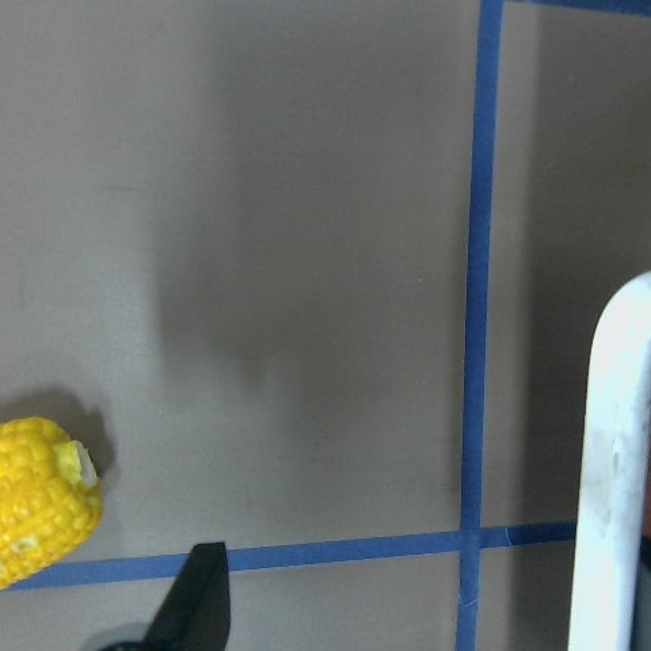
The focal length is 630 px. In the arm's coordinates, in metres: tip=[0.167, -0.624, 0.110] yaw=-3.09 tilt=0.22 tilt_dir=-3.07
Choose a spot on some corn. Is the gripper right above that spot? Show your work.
Corn: pixel (14, 494)
Going straight down, the gripper lands at: (338, 435)
Offset right in the image ≈ -0.114 m
Offset up in the image ≈ 0.001 m
Image right, in the arm's axes = (cos(yaw), sin(yaw)) = (cos(-3.09), sin(-3.09)) = (-0.999, -0.052)
Image up, in the arm's axes = (-sin(yaw), cos(yaw)) = (0.052, -0.999)
Move = offset right * image right + offset up * image up = -0.114 * (-0.999, -0.052) + 0.001 * (0.052, -0.999) = (0.114, 0.005) m
New position = tip + move = (0.167, -0.624) + (0.114, 0.005) = (0.281, -0.619) m
Distance to move = sqrt(0.114^2 + 0.005^2) = 0.114 m
Lined up (within 0.02 m)? 0.114 >= 0.02, so no
